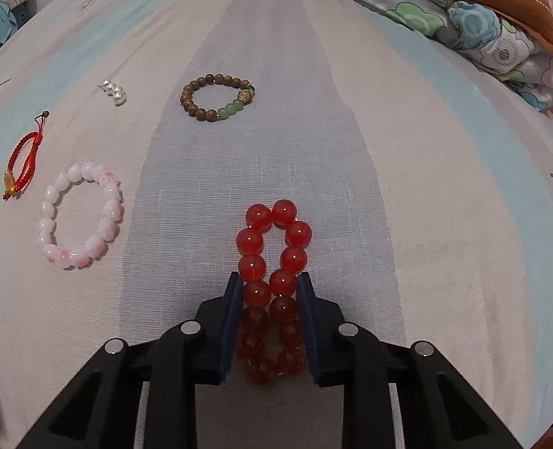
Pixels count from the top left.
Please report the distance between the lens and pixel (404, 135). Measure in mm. Close to 185 mm.
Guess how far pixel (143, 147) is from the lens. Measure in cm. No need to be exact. Somewhere near 15 cm.
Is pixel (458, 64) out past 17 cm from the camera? yep
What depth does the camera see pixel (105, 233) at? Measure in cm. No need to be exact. I'd estimate 12 cm.
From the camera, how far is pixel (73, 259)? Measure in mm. I'd say 107 mm.
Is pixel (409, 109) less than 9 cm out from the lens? nope
